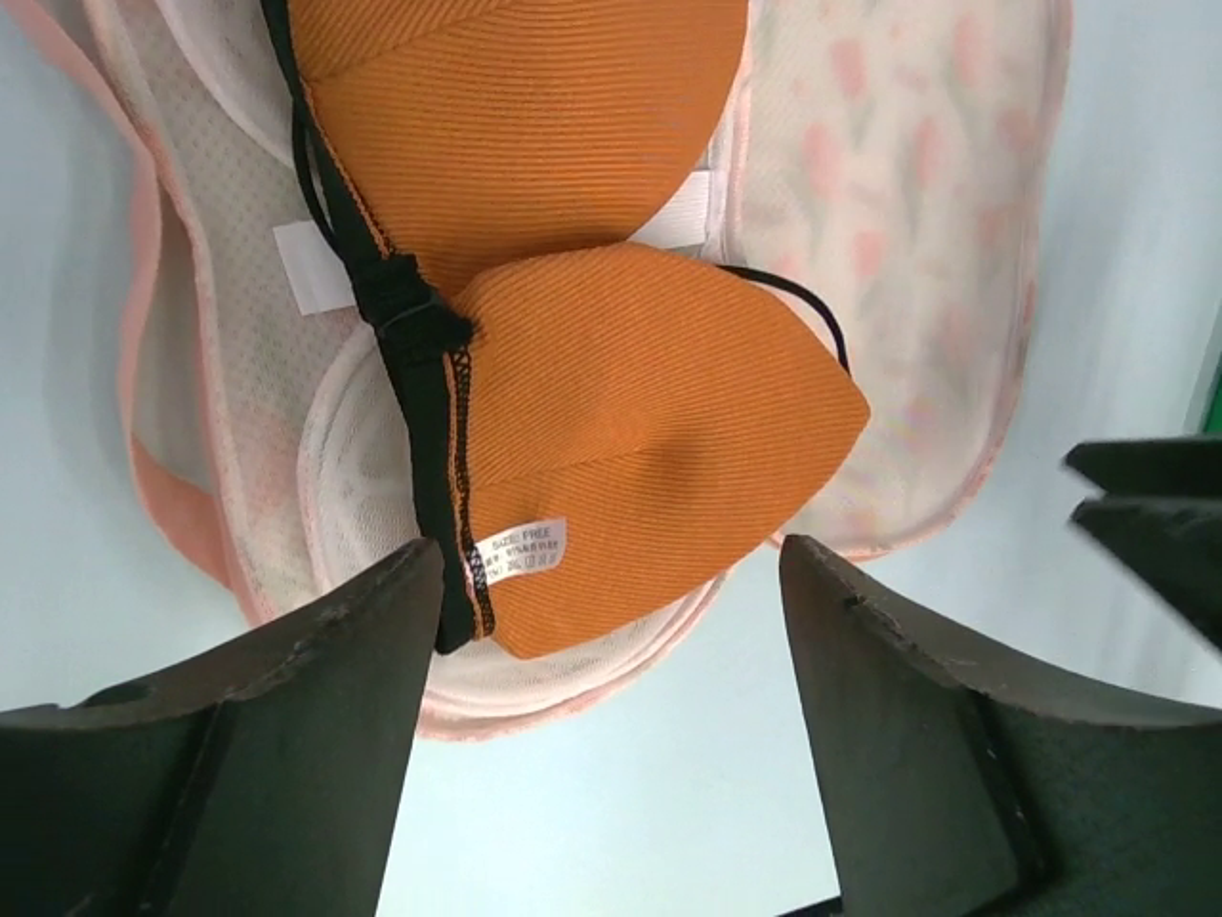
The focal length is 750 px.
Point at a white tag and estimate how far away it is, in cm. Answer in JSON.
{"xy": [520, 551], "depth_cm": 20.3}
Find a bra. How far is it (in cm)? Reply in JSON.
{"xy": [611, 423], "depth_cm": 20.3}
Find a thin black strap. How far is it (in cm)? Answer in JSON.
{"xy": [411, 365], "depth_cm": 18.5}
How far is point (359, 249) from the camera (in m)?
0.183
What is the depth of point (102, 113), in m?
0.177
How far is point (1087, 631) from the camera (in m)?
0.474
